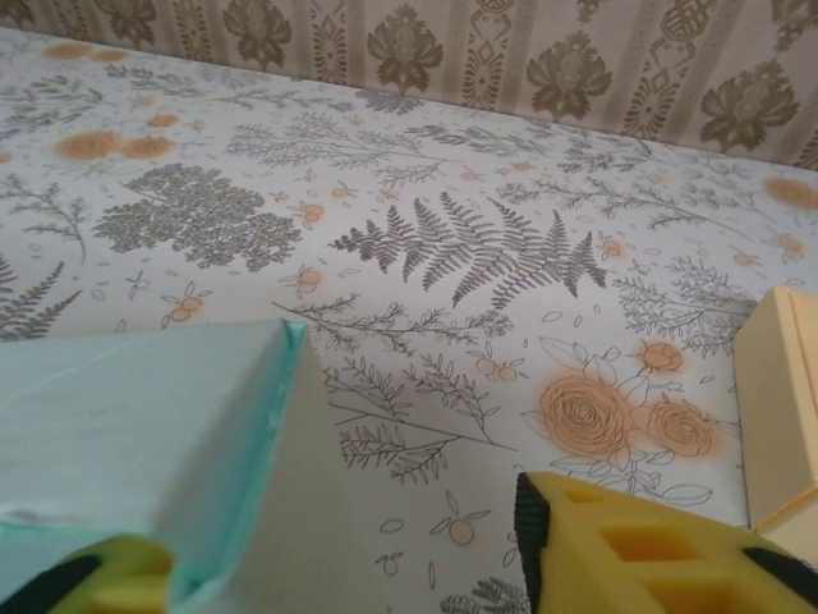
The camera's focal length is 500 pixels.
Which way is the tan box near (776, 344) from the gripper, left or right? Right
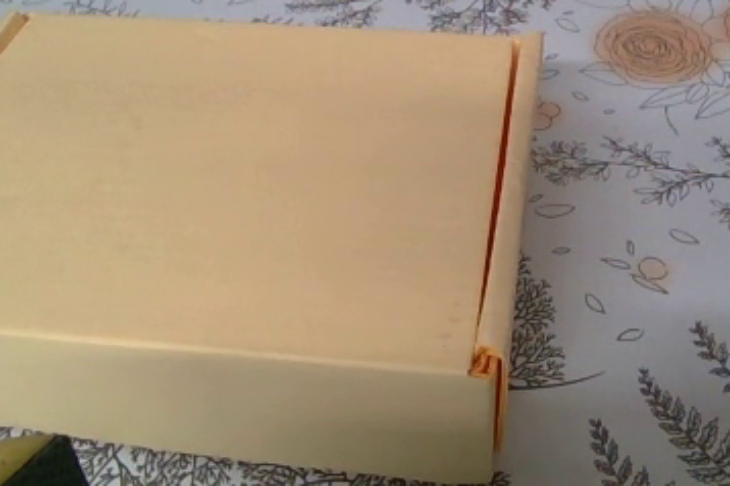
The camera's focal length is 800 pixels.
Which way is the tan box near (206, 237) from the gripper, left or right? Left
